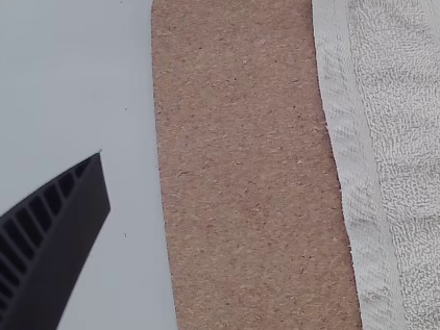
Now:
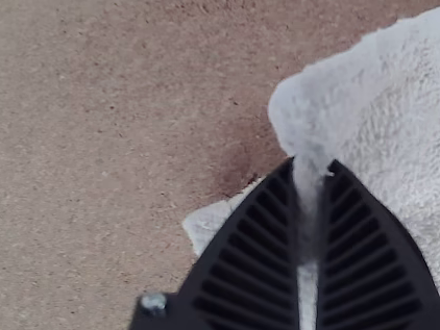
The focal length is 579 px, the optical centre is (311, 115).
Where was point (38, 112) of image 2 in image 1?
[275, 185]
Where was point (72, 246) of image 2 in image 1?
[299, 289]
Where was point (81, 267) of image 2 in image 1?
[305, 305]
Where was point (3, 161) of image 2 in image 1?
[237, 219]
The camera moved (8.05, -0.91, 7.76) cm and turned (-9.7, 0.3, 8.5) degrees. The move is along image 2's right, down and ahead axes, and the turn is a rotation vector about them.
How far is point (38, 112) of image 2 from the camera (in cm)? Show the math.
In image 1: (275, 185)
Lens distortion: too large to triangulate
Estimated depth ≈ 18.2 cm
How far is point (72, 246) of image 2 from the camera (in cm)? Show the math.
In image 1: (299, 289)
Lens distortion: too large to triangulate
Estimated depth ≈ 17.0 cm
